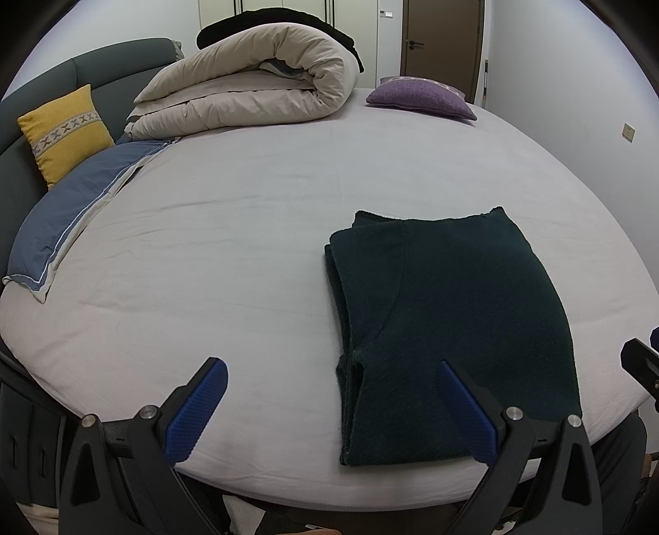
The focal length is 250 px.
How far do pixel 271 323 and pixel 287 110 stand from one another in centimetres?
65.0

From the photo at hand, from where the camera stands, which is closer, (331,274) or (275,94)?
(331,274)

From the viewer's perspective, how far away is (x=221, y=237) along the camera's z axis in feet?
1.041

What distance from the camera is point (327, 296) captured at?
0.818ft

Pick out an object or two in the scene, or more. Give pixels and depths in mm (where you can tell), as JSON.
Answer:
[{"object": "grey headboard", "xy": [111, 70]}, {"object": "dark green sweater", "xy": [449, 329], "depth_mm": 183}, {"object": "rolled beige duvet", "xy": [255, 94], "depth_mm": 590}, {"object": "purple cushion", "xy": [420, 96], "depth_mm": 680}, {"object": "brown door", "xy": [442, 45]}, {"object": "bed", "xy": [230, 230], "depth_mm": 324}]

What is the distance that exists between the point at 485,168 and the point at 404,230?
38.3 cm

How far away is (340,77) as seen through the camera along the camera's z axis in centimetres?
51.7

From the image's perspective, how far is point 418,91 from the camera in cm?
67.5

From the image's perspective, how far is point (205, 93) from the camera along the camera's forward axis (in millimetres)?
593

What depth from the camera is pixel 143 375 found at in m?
0.192

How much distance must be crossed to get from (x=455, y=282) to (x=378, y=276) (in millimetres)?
72

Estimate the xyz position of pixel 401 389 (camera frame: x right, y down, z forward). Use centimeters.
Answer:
(5.1, 7.8, 16.0)

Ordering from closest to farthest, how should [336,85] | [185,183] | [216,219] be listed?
[216,219], [185,183], [336,85]

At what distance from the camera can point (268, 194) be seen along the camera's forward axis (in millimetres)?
377

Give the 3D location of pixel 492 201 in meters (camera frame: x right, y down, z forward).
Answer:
(0.285, -0.135, 0.356)

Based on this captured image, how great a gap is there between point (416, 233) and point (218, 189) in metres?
0.350

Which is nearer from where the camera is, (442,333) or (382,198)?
(442,333)

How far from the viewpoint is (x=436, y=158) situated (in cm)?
45.7
